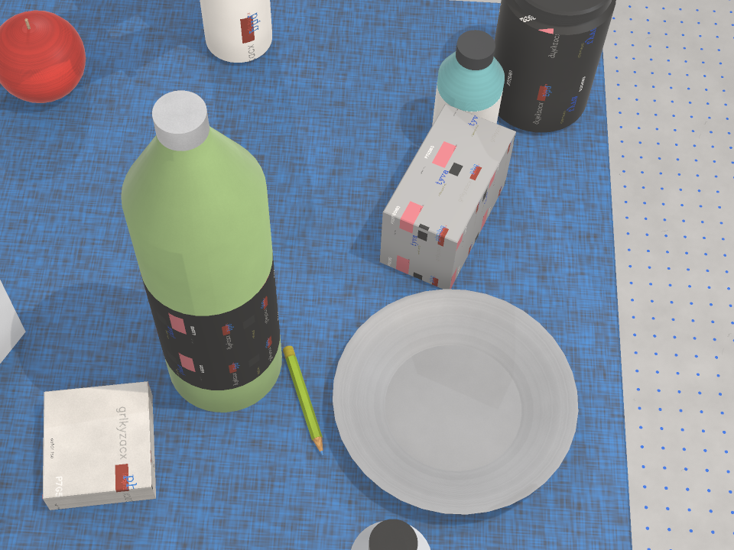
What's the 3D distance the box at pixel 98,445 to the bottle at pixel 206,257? 22.5 centimeters
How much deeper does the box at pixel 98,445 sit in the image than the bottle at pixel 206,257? 15.2 centimeters
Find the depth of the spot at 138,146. 102.7 centimeters
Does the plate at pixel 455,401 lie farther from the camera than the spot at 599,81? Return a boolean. false
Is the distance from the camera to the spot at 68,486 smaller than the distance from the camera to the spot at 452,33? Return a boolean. true
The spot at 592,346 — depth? 94.0 centimeters
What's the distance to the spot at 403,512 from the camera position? 86.8 centimeters
